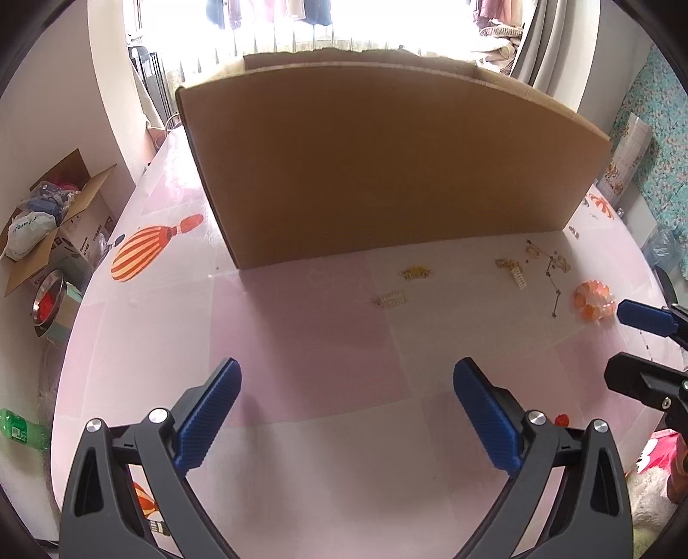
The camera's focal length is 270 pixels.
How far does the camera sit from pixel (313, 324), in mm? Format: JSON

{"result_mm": 135}

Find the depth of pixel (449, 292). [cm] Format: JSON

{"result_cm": 14.8}

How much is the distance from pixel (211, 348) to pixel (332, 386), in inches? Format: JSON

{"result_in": 2.6}

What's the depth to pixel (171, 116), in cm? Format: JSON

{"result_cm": 103.2}

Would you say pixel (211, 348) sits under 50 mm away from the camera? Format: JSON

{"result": false}

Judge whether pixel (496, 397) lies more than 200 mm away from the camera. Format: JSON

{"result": false}

